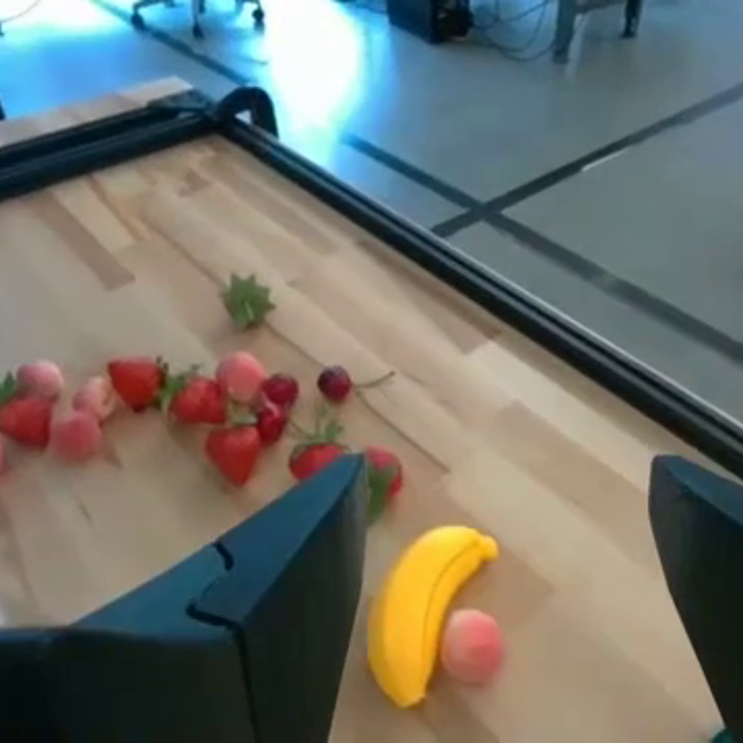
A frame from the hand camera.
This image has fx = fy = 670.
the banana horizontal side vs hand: left
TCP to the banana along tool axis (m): 0.166
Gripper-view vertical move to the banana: down
